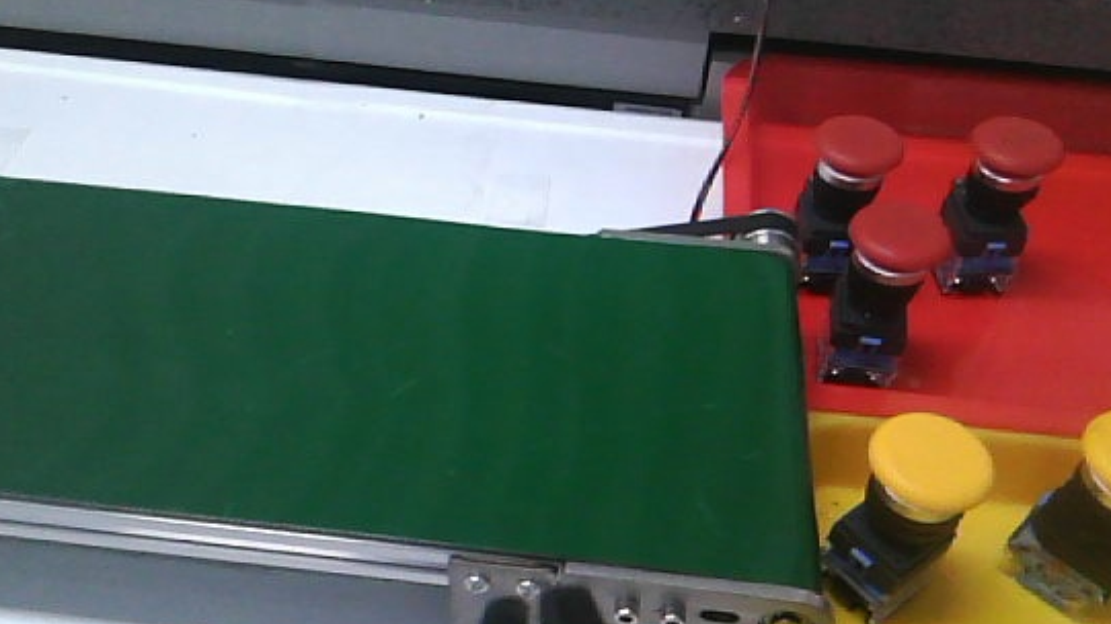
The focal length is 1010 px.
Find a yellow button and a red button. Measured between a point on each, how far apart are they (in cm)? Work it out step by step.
Yellow button: at (927, 460), depth ≈ 31.5 cm
Red button: at (857, 144), depth ≈ 42.5 cm
Offset across the image ≈ 12.6 cm
Depth offset = 42.5 - 31.5 = 11.0 cm
Distance = √(offset across the image² + depth offset²) = √(12.6² + 11.0²) = 16.7 cm
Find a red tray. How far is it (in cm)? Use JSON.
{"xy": [1091, 333], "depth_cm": 46.0}
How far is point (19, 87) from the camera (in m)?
0.572
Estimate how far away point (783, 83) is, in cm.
54.7
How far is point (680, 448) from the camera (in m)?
0.326
